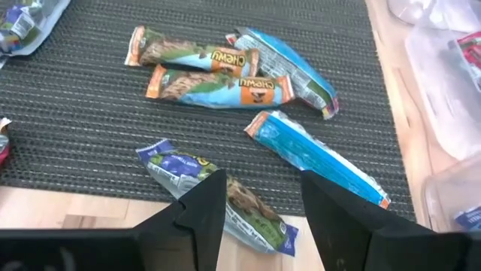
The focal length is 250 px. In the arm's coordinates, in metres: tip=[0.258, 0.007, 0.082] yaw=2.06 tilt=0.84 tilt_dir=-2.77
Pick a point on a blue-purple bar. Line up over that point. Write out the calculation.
Blue-purple bar: pixel (251, 211)
Going straight down, the gripper lands at: (244, 209)
Error right in the image ≈ 0.005 m
Error up in the image ≈ -0.001 m
Image right, in the arm's axes = (cos(yaw), sin(yaw)) = (cos(2.06), sin(2.06)) = (-0.470, 0.883)
Image up, in the arm's axes = (-sin(yaw), cos(yaw)) = (-0.883, -0.470)
Move = error right * image right + error up * image up = 0.005 * (-0.470, 0.883) + (-0.001) * (-0.883, -0.470) = (-0.001, 0.005) m
New position = tip + move = (0.258, 0.007) + (-0.001, 0.005) = (0.257, 0.012) m
Distance to move = sqrt((-0.001)^2 + 0.005^2) = 0.005 m
Lined up to begin with (within 0.02 m)? 0.005 < 0.02, so yes
